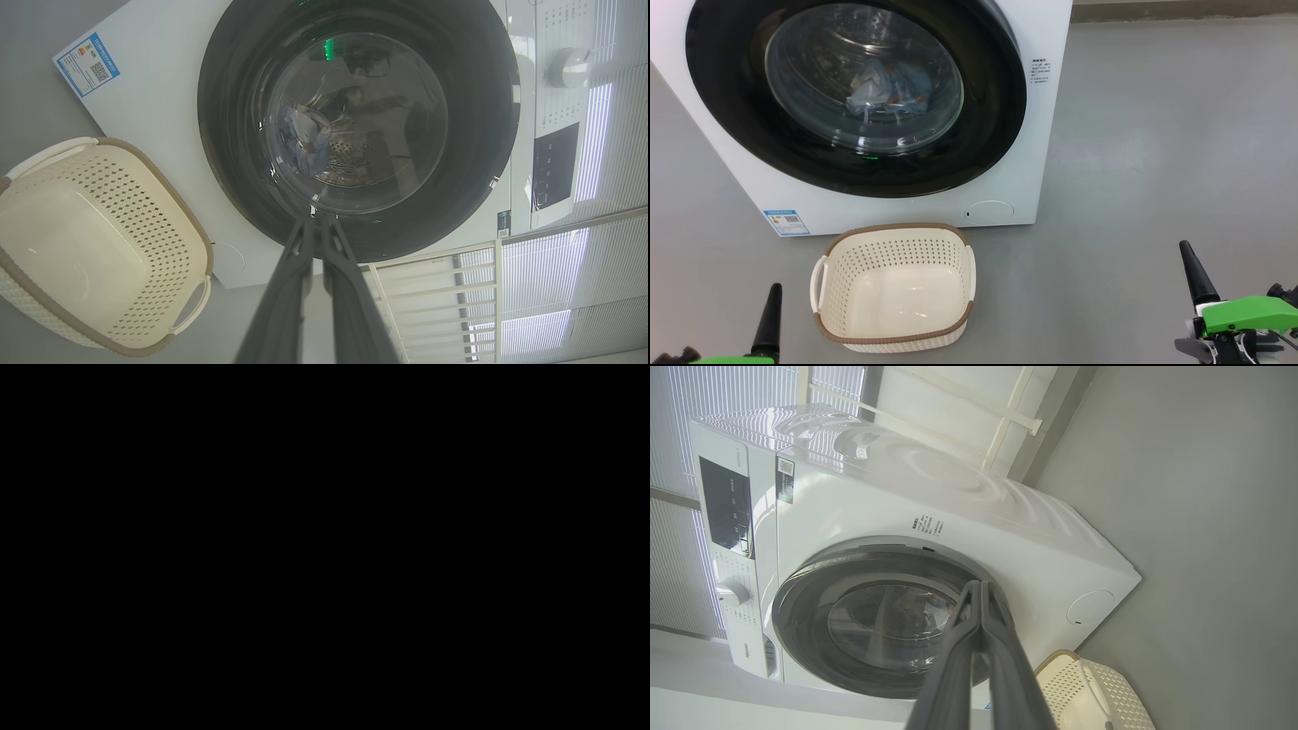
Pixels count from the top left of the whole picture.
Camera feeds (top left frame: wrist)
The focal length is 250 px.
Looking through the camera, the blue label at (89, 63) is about 36.8 centimetres away.
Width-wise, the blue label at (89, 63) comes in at 6.7 centimetres.
